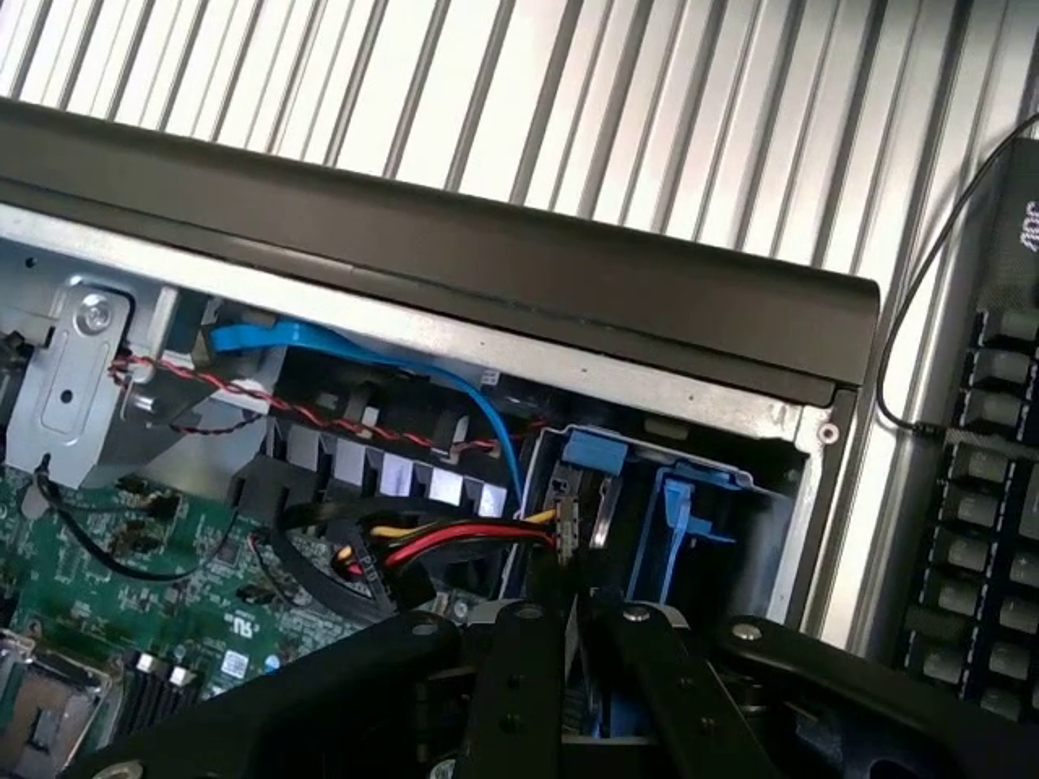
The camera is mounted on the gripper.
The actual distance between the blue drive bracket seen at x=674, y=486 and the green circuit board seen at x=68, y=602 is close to 35.8 centimeters.
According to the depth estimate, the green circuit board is 35.9 centimeters from the camera.
